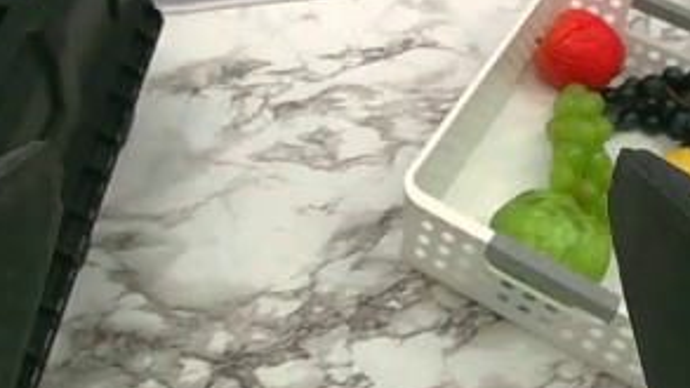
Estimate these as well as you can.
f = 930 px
[request] Going from the top of the image toward the bottom, which do you get to later: the red fruit at (582, 48) or the green fruit at (545, 222)?
[reply] the green fruit
[request] For a loop over y counting down from height-1 in top-left-origin pixel coordinates, which is reached first, the green fruit at (545, 222) or the red fruit at (582, 48)?
[reply] the green fruit
[request] Which way should the camera pan to bring the green fruit at (545, 222) to the centre of the view, right or left?
[reply] right
[request] Would the green fruit at (545, 222) appear on the right or left if this photo were shown mirrored?
[reply] left
